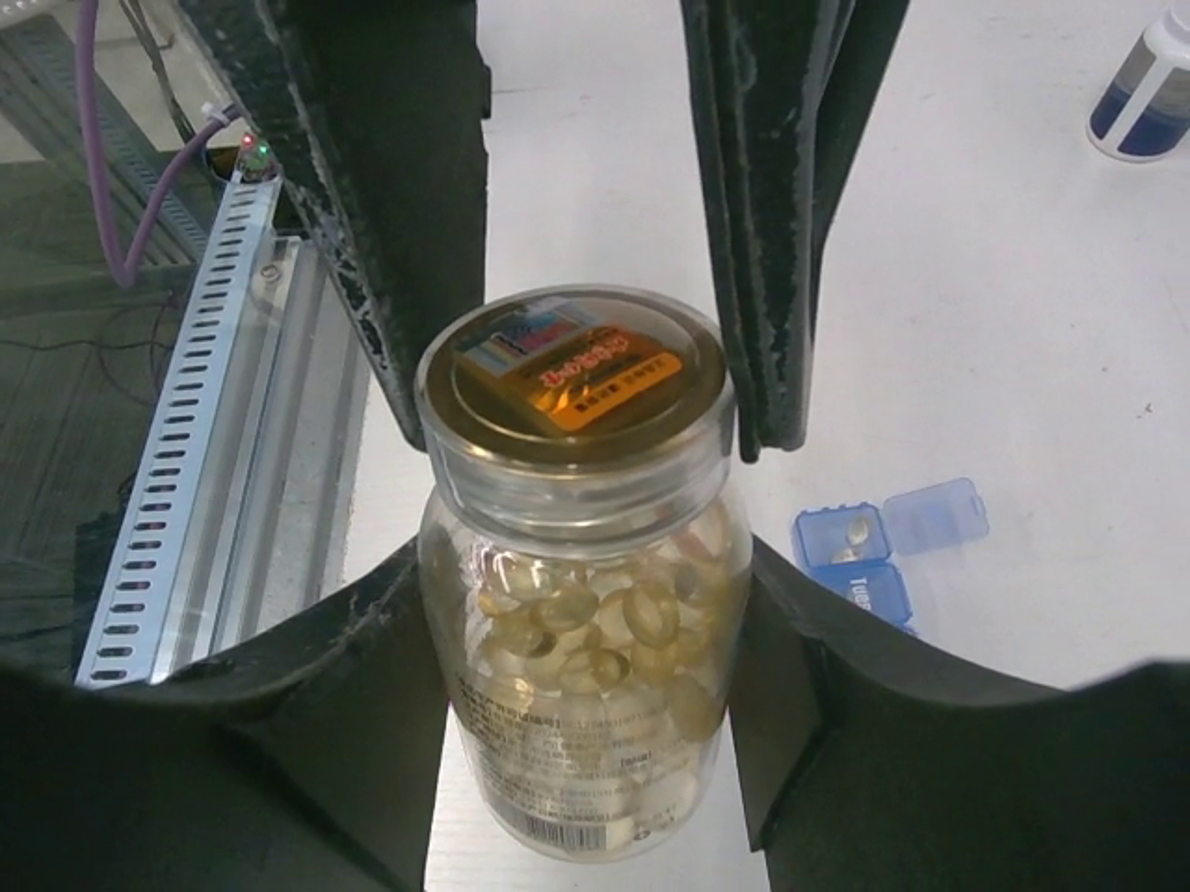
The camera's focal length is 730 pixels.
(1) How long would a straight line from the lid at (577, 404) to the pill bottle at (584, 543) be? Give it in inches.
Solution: ~0.7 inches
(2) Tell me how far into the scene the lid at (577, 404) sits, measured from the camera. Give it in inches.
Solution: ~3.2 inches
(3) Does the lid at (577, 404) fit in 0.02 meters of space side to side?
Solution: no
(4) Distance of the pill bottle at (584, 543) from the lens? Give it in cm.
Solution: ~8.5 centimeters
